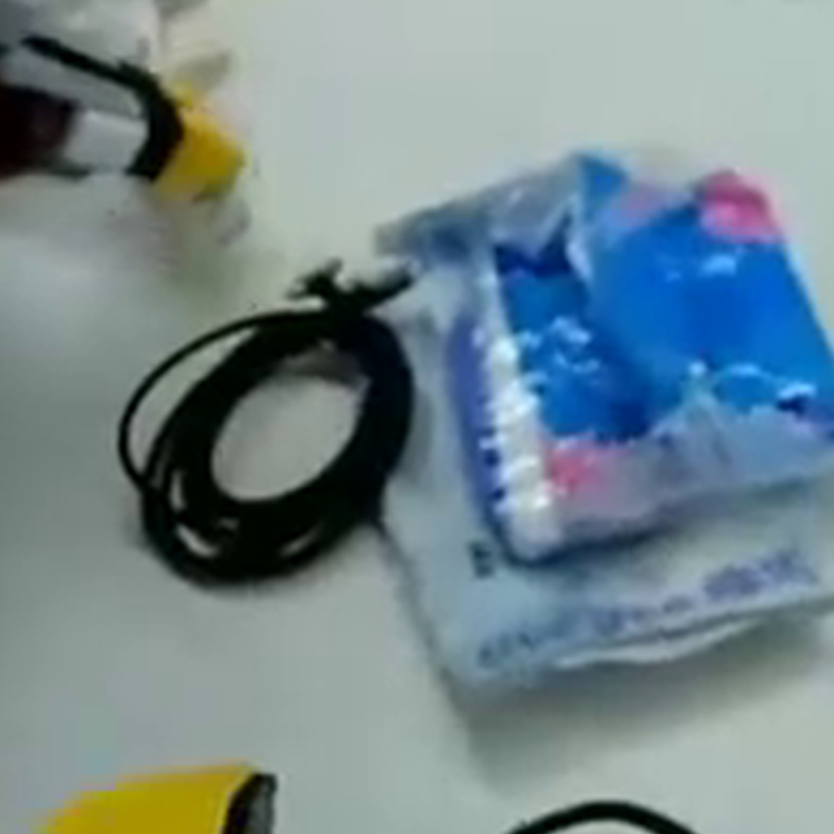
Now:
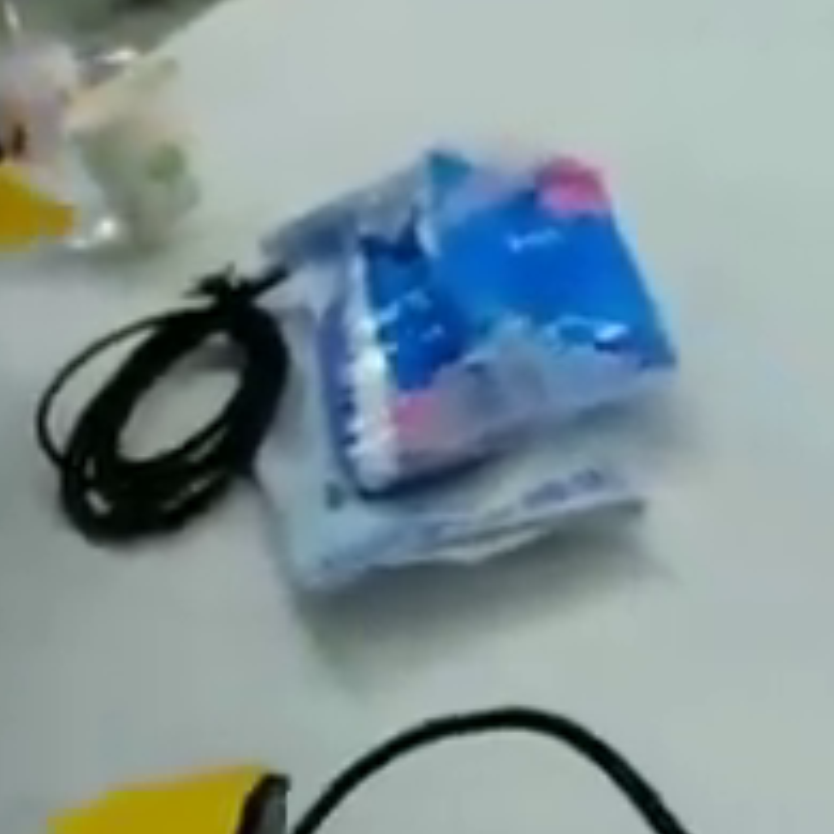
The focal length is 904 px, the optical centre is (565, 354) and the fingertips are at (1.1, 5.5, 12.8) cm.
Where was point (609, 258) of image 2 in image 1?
[784, 298]
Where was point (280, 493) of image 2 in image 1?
[414, 549]
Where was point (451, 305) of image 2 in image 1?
[613, 341]
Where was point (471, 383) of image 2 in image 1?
[658, 455]
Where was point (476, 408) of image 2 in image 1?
[657, 479]
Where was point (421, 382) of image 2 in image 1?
[582, 431]
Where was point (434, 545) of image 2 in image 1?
[614, 641]
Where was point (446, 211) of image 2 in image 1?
[601, 228]
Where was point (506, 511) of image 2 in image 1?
[689, 599]
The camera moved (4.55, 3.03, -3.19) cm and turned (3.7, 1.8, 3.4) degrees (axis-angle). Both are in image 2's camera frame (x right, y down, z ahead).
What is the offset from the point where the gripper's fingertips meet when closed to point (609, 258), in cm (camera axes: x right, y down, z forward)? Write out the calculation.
Same point in image 1: (784, 298)
Lens distortion: small
Corrected for the turn = (784, 298) rotated by (-3.7, -1.8, -3.4) degrees = (752, 345)
Disparity in x = 752 − 609 = 143 px
Pixels from centre = 752 − 565 = 187 px
Depth = (focal length × move right − pixels from centre × move ahead) / disparity = (904 × 4.55 − 187 × (-3.19)) / 143 = (4113.2 − (-596.53)) / 143 = 4709.73 / 143 = 32.9 cm
Right of the camera = (x − centre x) × depth / focal length = (609 − 565) × 32.9 / 904 = 1.6 cm
Down from the camera = (y − centre y) × depth / focal length = (258 − 354) × 32.9 / 904 = -3.5 cm
Offset = (right, down, depth) − fingertips = (1.6, -3.5, 32.9) − (1.1, 5.5, 12.8) = (0.5, -9.0, 20.1) cm
Between the fingers? no
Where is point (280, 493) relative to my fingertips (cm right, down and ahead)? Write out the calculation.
Same point in image 1: (414, 549)
Lens distortion: small
Corrected for the turn = (414, 549) rotated by (-3.7, -1.8, -3.4) degrees = (396, 622)
Disparity in y = 622 − 493 = 129 px
Pixels from centre = 622 − 354 = 268 px
Depth = (focal length × move down − pixels from centre × move ahead) / disparity = (904 × 3.03 − 268 × (-3.19)) / 129 = (2739.12 − (-854.92)) / 129 = 3594.04 / 129 = 27.9 cm
Right of the camera ≈ -9.2 cm
Down from the camera ≈ 4.5 cm
Offset = (right, down, depth) − fingertips = (-9.2, 4.5, 27.9) − (1.1, 5.5, 12.8) = (-10.3, -1.0, 15.1) cm
Between the fingers? no
